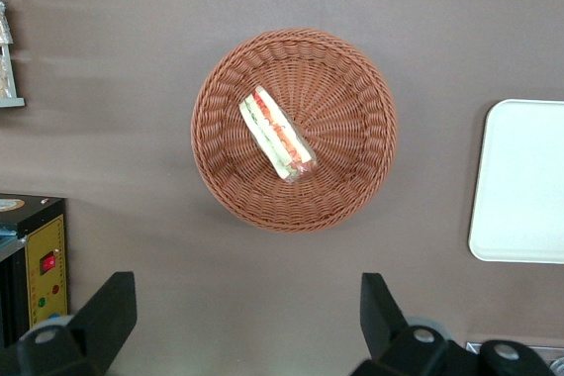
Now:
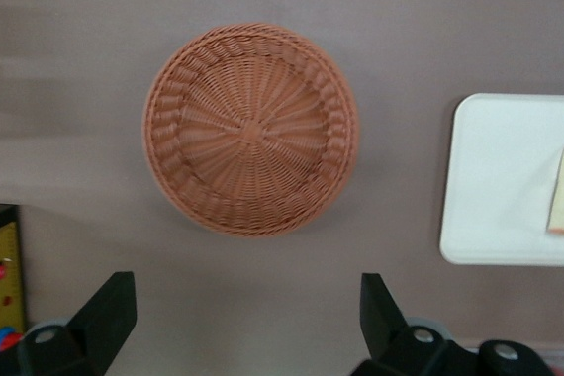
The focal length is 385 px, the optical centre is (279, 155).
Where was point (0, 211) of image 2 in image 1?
[51, 204]
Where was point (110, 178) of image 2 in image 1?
[154, 174]
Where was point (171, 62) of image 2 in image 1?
[222, 65]
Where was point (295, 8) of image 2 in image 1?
[337, 14]
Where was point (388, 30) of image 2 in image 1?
[425, 36]
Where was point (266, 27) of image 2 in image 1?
[313, 32]
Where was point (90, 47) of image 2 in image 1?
[140, 48]
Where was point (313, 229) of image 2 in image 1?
[347, 226]
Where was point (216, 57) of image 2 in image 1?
[261, 60]
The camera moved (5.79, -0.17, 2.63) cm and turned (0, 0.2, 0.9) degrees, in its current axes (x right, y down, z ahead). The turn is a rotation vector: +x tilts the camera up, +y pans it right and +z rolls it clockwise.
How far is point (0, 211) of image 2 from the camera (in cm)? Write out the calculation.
Match in image 1: (51, 204)
Lens distortion: small
Corrected for the turn = (51, 204) rotated by (0, -0.2, -0.9) degrees = (50, 208)
Parallax in x = 50 − 0 = 50 px
Pixels from centre = 50 − 279 = -229 px
Depth = (focal length × move right − pixels from centre × move ahead) ÷ parallax = (385 × 5.79 − (-229) × 2.63) ÷ 50 = (2229.15 − (-602.27)) ÷ 50 = 2831.42 ÷ 50 = 56.6 cm
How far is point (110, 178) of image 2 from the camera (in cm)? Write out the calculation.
Match in image 1: (154, 174)
Lens distortion: small
Corrected for the turn = (154, 174) rotated by (0, -0.2, -0.9) degrees = (153, 176)
Parallax in x = 153 − 110 = 43 px
Pixels from centre = 153 − 279 = -126 px
Depth = (focal length × move right − pixels from centre × move ahead) ÷ parallax = (385 × 5.79 − (-126) × 2.63) ÷ 43 = (2229.15 − (-331.38)) ÷ 43 = 2560.53 ÷ 43 = 59.5 cm
